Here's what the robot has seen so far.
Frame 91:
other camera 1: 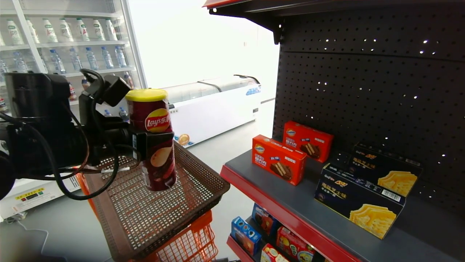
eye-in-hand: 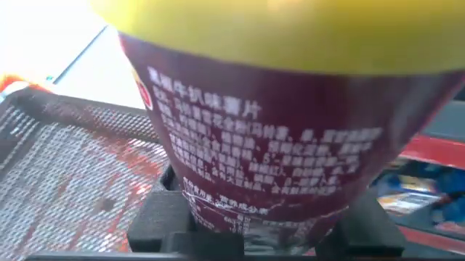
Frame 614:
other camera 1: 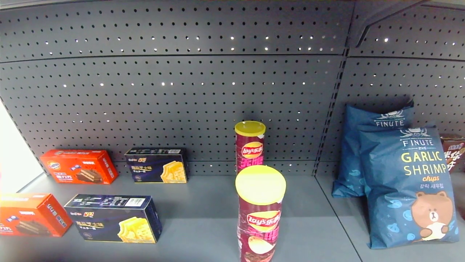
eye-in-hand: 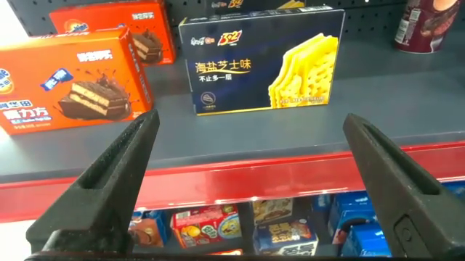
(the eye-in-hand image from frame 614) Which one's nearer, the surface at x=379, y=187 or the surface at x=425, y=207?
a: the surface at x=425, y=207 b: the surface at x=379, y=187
a: the surface at x=425, y=207
